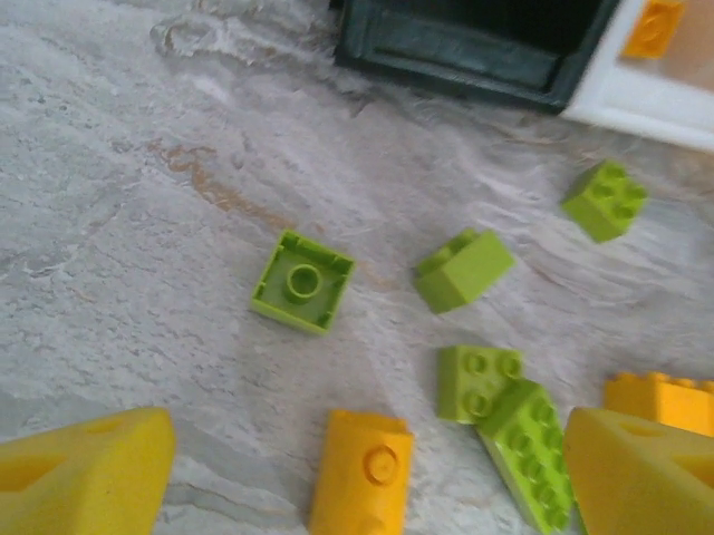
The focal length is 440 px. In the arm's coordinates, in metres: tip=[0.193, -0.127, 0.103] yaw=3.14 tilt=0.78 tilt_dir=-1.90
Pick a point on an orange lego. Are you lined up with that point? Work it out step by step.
Orange lego: pixel (363, 468)
Where the gripper would land if it went straight down: (301, 415)
Gap right in the image ≈ 0.019 m
Gap up in the image ≈ -0.017 m
Image right, in the arm's axes = (cos(yaw), sin(yaw)) = (cos(3.14), sin(3.14)) = (-1.000, 0.002)
Image up, in the arm's axes = (-sin(yaw), cos(yaw)) = (-0.002, -1.000)
Move = gap right * image right + gap up * image up = 0.019 * (-1.000, 0.002) + (-0.017) * (-0.002, -1.000) = (-0.019, 0.017) m
New position = tip + move = (0.193, -0.127) + (-0.019, 0.017) = (0.174, -0.110) m
Distance to move = sqrt((-0.019)^2 + 0.017^2) = 0.025 m
Lined up (within 0.02 m)? 0.025 >= 0.02, so no
